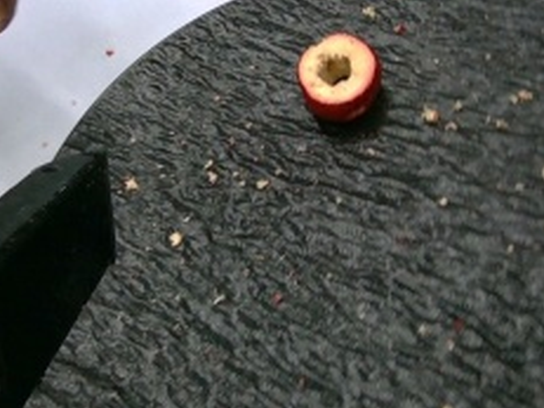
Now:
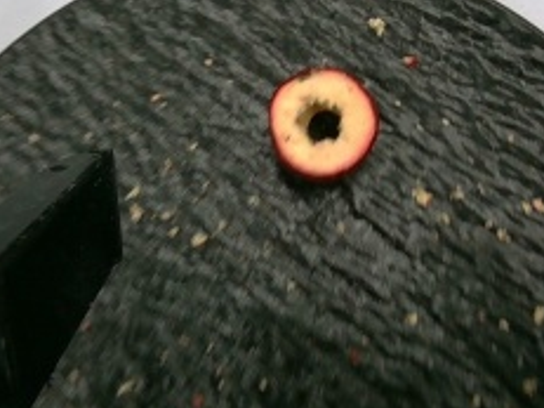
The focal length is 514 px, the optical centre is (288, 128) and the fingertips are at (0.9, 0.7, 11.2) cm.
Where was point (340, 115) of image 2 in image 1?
[348, 63]
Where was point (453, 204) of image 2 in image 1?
[456, 113]
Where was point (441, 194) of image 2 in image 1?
[444, 110]
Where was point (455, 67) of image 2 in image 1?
[436, 23]
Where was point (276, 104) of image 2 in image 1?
[301, 65]
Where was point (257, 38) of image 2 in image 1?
[285, 44]
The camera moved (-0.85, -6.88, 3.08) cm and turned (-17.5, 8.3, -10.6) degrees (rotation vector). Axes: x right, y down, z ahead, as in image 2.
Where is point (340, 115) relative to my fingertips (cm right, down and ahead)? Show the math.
Match in image 1: (348, 63)
Lens distortion: small
Corrected for the turn = (348, 63) rotated by (17.5, -8.3, 10.6) degrees = (302, -100)
Disparity in y = -100 − 115 = -215 px
Pixels from centre = -100 − 128 = -228 px
Depth = (focal length × move down − pixels from centre × move ahead) ÷ disparity = (514 × (-6.88) − (-228) × 3.08) ÷ (-215) = (-3536.32 − (-702.24)) ÷ (-215) = -2834.08 ÷ (-215) = 13.2 cm
Right of the camera = (x − centre x) × depth ÷ focal length = (340 − 288) × 13.2 ÷ 514 = 1.3 cm
Down from the camera = (y − centre y) × depth ÷ focal length = (115 − 128) × 13.2 ÷ 514 = -0.3 cm
From the fingertips = (right, down, depth) − fingertips = (1.3, -0.3, 13.2) − (0.9, 0.7, 11.2) = (0.4, -1.0, 2.0) cm
If I closed now, would that point be between the fingertips? no
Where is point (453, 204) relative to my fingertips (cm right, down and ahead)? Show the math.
Match in image 1: (456, 113)
Lens distortion: small
Corrected for the turn = (456, 113) rotated by (17.5, -8.3, 10.6) degrees = (397, -21)
Disparity in y = -21 − 204 = -225 px
Pixels from centre = -21 − 128 = -149 px
Depth = (focal length × move down − pixels from centre × move ahead) ÷ disparity = (514 × (-6.88) − (-149) × 3.08) ÷ (-225) = (-3536.32 − (-458.92)) ÷ (-225) = -3077.4 ÷ (-225) = 13.7 cm
Right of the camera = (x − centre x) × depth ÷ focal length = (453 − 288) × 13.7 ÷ 514 = 4.4 cm
Down from the camera = (y − centre y) × depth ÷ focal length = (204 − 128) × 13.7 ÷ 514 = 2.0 cm
From the fingertips = (right, down, depth) − fingertips = (4.4, 2.0, 13.7) − (0.9, 0.7, 11.2) = (3.5, 1.3, 2.5) cm
If I closed now, would that point be between the fingertips? no
